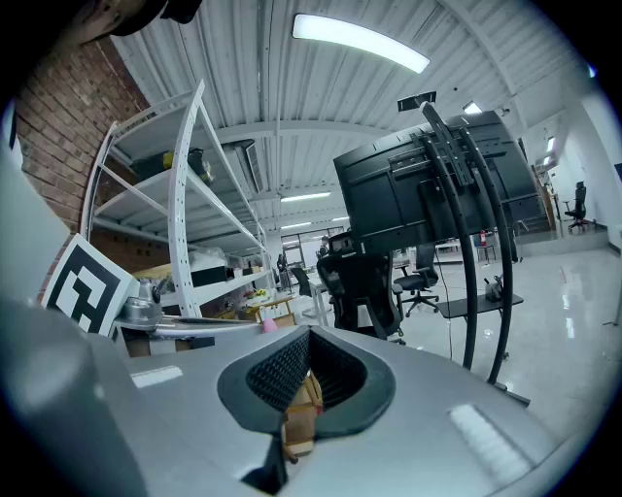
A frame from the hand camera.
Please report the distance between the lens and the spot at 213,264. -> Somewhere near 84 cm.
What's the straight distance from the spot at 359,294 over to the spot at 213,264? -> 102 cm
depth from camera for the spot at 238,156 -> Approximately 170 cm.
depth of the spot at 359,294 -> The camera is 101 cm from the spot at 359,294.
Is the spot at 337,139 at a shallower depth than the spot at 397,173? -> Nope.
How much distance separates the camera from the spot at 444,235? -> Estimated at 55 cm.
From the spot at 444,235, how far is the spot at 397,173? -> Straight line: 38 cm.
